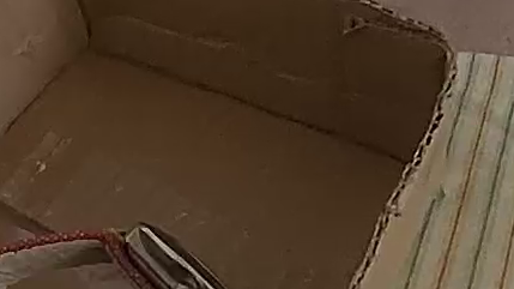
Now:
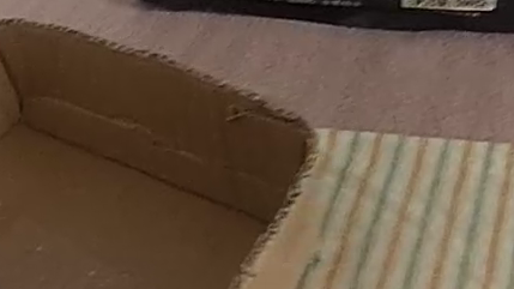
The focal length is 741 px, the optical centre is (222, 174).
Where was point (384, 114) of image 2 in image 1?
[497, 35]
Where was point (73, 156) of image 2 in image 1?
[153, 84]
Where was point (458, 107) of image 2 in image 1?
out of view
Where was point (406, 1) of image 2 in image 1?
out of view
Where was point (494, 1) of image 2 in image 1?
out of view
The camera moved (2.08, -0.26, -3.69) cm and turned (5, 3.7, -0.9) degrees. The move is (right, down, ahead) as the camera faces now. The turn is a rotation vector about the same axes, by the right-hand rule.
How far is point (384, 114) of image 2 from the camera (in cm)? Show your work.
In image 1: (497, 35)
Lens distortion: too large to triangulate
Depth by eye ≈ 32.6 cm
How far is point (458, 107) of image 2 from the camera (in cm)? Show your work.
In image 1: out of view, so can't triangulate
Depth by eye ≈ 32.4 cm
